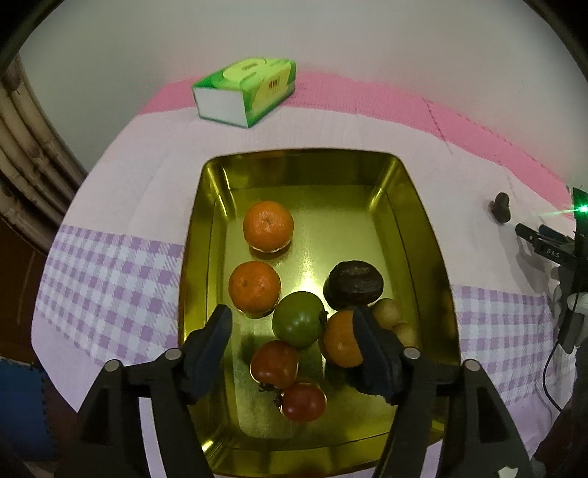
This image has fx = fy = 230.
(1) After rotating the frame by 180°, which direction from the dark wrinkled fruit at (354, 282), right or left, would you look to find the green tissue pack at (237, 95)?
A) right
B) left
Solution: A
(2) If fog creeps into the image from the bottom edge, which of the green tissue pack at (237, 95) or the dark wrinkled fruit at (354, 282) is swallowed first?
A) the green tissue pack
B) the dark wrinkled fruit
Solution: B
(3) If the dark wrinkled fruit at (354, 282) rolls and bumps the green tissue pack at (237, 95), does the green tissue pack at (237, 95) get pushed right or left as the camera sees it?
A) left
B) right
Solution: A
